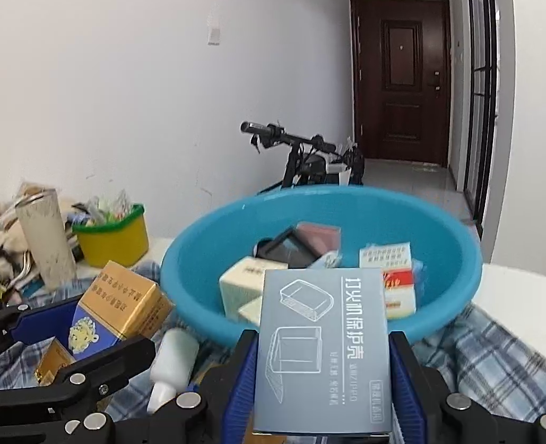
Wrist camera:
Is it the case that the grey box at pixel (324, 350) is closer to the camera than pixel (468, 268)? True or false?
true
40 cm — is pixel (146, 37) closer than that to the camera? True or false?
false
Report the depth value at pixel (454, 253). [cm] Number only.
30.1
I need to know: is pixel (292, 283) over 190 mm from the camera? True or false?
false
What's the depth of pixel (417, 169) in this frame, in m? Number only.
3.602
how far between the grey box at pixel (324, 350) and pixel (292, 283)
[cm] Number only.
2.9
